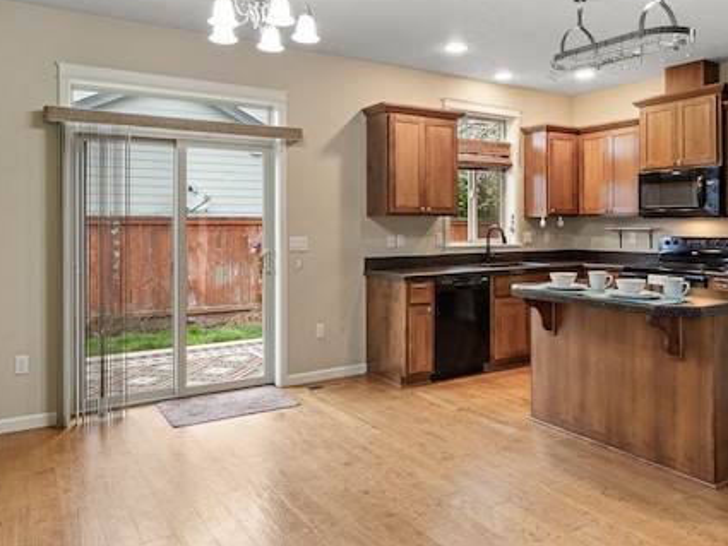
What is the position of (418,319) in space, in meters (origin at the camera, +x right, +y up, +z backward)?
(0.46, -0.37, -5.09)

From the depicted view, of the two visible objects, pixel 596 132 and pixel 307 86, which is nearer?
pixel 307 86

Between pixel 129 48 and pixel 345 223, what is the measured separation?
2.17 m

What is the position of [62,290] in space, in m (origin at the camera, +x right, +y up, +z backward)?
(-1.98, -0.10, -4.22)

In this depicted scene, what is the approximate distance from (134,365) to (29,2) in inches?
101

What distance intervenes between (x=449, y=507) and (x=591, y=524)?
0.63 meters

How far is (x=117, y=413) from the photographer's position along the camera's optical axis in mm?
4421

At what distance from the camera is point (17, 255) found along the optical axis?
13.6 ft

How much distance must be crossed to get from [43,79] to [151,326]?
6.05ft

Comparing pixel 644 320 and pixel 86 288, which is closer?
pixel 644 320

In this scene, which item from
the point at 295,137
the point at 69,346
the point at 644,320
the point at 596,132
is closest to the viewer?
the point at 644,320

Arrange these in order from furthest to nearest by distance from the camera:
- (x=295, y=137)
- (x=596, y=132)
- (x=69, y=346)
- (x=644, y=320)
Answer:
(x=596, y=132), (x=295, y=137), (x=69, y=346), (x=644, y=320)

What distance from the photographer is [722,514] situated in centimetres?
277

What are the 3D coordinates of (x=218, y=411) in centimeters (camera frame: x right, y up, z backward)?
(-102, -97, -451)

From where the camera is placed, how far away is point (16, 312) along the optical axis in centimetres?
417

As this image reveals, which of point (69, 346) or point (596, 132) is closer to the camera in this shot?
point (69, 346)

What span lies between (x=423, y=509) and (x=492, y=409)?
162 cm

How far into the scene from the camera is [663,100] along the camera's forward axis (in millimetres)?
5330

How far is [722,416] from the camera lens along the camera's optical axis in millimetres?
3041

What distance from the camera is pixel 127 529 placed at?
284cm

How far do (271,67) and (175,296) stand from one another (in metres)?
1.98

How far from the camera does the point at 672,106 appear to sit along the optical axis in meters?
5.30

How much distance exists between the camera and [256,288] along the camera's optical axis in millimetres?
5155
